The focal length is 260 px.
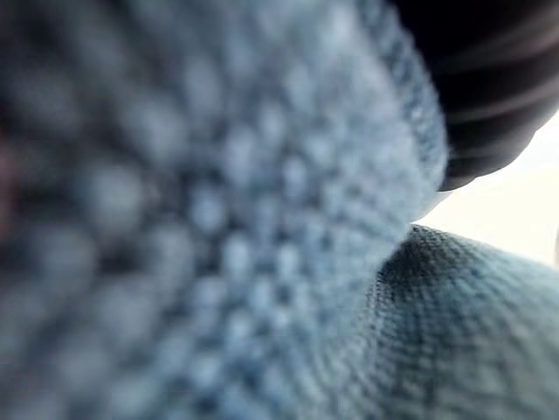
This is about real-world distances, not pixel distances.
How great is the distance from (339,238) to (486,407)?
0.025m

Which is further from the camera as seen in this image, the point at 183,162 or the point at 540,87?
the point at 540,87

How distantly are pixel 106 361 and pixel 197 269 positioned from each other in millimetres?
11

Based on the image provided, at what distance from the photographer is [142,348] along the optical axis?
0.025 metres

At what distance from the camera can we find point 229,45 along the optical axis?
0.026 m

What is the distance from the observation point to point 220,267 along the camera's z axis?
0.030 metres

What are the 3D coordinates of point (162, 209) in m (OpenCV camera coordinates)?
(-0.013, -0.001, 0.027)

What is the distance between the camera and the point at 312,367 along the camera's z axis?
3.8 cm

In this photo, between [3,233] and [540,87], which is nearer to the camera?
[3,233]

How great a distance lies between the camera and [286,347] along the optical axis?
0.114 ft

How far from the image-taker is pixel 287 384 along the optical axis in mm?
33

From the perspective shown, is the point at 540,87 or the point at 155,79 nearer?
the point at 155,79

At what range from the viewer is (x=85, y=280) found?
0.025 m

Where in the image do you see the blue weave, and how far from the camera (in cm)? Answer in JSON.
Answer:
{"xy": [219, 220], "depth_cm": 3.2}

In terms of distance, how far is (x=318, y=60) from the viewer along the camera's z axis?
3.0 centimetres

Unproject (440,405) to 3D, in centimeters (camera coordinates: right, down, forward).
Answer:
(1.9, 2.3, 3.2)
